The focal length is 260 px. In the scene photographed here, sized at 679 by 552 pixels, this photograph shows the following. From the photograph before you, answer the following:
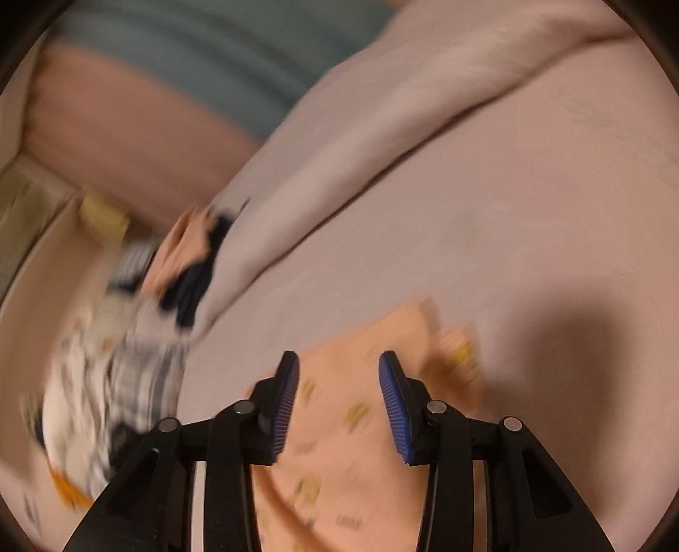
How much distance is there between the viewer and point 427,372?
14.3 centimetres

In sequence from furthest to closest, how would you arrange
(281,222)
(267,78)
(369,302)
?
(267,78), (281,222), (369,302)

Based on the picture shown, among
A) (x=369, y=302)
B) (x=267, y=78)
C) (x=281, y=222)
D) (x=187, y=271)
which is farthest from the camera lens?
(x=267, y=78)

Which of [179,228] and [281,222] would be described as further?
[179,228]

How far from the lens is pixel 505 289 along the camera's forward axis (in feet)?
0.435

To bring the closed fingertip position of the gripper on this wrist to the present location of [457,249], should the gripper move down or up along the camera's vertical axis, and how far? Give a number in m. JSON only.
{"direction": "up", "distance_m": 0.066}

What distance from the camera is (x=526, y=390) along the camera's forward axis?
3.88 inches

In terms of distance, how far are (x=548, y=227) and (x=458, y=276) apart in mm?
72

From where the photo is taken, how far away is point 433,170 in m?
0.229

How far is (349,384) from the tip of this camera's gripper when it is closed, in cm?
6.8

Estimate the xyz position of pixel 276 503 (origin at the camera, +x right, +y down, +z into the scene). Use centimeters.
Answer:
(-5.9, 19.9, 17.9)

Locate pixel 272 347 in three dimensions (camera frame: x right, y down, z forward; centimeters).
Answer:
(-8.7, 7.4, 32.7)

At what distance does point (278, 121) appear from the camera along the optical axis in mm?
791

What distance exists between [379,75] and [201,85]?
2.376ft

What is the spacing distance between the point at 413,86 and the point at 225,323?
21.15 inches

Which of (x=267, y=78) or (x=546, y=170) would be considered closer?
(x=546, y=170)

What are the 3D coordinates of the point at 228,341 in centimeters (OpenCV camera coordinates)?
(-21.5, 9.8, 46.9)

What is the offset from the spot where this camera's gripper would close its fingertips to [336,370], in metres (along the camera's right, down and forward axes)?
(-0.003, 0.029, 0.077)

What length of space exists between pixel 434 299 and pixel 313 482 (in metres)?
0.168

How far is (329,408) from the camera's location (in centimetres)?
19.3

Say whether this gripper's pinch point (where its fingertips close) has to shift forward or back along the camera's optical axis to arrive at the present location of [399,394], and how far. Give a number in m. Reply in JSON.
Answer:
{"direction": "back", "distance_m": 0.045}

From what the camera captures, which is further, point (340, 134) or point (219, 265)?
point (219, 265)

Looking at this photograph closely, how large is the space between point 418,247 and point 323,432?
16.7 cm

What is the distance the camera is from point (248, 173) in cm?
73.4

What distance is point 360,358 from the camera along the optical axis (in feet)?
0.633

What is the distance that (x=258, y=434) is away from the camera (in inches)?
2.71

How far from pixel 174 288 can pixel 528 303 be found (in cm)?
63.9
